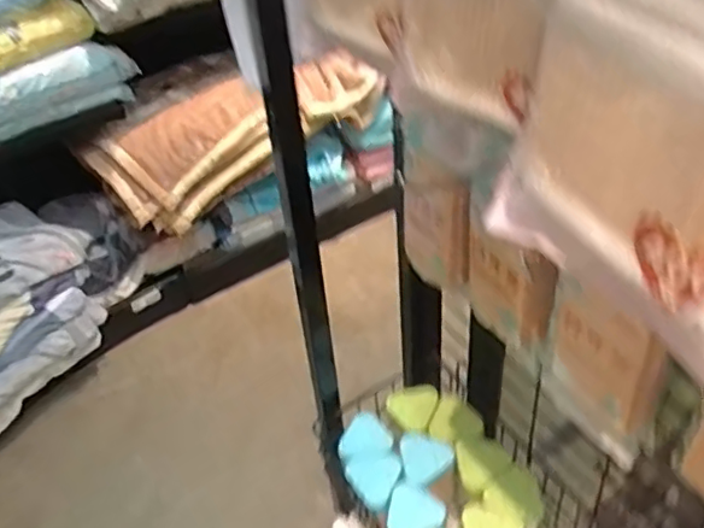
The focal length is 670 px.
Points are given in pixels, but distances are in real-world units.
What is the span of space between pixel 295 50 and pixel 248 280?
5.221 feet

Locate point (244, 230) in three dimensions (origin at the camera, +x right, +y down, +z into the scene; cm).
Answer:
(-31.5, -9.7, 196.9)

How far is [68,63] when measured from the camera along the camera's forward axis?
4.794 feet

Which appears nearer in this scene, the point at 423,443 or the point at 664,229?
the point at 664,229

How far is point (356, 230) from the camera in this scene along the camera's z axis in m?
2.129

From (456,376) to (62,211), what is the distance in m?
1.489

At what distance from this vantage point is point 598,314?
39.8 cm

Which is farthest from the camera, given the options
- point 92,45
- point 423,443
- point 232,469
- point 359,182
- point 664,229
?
point 359,182

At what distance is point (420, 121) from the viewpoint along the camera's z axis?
493 mm

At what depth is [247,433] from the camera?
172.4 centimetres

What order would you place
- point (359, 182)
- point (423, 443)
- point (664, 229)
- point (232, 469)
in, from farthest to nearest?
point (359, 182) → point (232, 469) → point (423, 443) → point (664, 229)

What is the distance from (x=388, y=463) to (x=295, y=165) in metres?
0.304

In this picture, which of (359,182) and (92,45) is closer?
(92,45)

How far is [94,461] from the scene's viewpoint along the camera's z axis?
5.480 feet

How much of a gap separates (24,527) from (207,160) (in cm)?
95.2

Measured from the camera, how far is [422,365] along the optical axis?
0.710 m

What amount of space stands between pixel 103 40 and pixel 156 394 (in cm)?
90.0

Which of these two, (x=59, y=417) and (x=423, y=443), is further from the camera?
(x=59, y=417)

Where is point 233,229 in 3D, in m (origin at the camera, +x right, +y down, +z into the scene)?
(-0.340, -0.099, 1.936)

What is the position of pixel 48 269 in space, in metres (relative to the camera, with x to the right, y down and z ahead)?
(-0.715, 0.013, 1.595)

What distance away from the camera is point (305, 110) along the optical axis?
1.841 metres

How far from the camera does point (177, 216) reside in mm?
1764

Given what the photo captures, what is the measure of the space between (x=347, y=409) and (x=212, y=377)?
1.250 meters
